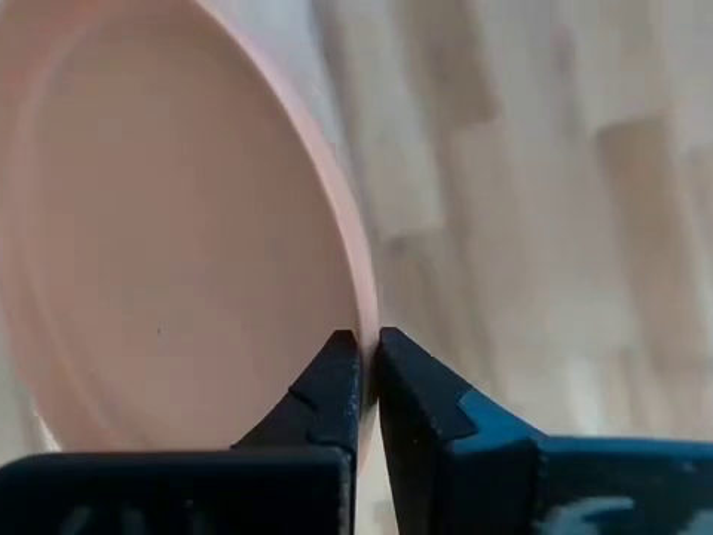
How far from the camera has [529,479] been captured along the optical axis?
0.04m

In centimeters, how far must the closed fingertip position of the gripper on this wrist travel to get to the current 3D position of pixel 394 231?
16.9

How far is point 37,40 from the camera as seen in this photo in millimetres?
148

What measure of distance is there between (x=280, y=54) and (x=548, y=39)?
148 mm

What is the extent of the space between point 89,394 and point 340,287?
0.416 feet

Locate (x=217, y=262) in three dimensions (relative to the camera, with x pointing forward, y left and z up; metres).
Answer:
(0.150, 0.044, 0.002)

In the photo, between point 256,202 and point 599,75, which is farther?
point 599,75

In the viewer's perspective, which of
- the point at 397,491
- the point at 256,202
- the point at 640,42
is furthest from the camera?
the point at 640,42

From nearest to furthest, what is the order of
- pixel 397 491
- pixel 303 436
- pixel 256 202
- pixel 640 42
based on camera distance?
pixel 303 436 < pixel 397 491 < pixel 256 202 < pixel 640 42

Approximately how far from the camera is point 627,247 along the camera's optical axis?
0.888ft

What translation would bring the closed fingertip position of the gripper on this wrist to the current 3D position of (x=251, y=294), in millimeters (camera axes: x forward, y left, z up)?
(35, 34, 10)

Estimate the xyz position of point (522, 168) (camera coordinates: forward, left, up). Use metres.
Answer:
(0.270, -0.090, 0.054)

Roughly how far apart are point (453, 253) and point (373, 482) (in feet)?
0.46

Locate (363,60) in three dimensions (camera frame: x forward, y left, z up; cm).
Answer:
(27.0, -0.3, 11.6)

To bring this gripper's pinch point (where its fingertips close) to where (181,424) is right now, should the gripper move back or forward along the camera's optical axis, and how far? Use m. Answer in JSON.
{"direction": "forward", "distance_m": 0.055}

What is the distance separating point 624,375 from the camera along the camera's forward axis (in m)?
0.27

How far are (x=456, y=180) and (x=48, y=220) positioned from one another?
0.20 m

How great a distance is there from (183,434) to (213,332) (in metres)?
0.04

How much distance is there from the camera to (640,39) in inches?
10.51

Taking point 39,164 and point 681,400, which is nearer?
point 39,164

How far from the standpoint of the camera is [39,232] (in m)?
0.18

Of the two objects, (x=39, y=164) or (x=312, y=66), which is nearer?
(x=39, y=164)

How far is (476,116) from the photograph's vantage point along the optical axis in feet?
0.89

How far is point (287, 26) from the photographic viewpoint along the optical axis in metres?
0.27

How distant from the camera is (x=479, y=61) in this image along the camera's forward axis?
269mm

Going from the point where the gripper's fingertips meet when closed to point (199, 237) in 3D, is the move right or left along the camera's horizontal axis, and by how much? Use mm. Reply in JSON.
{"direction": "left", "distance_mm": 53}

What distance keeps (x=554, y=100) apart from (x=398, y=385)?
0.24 meters
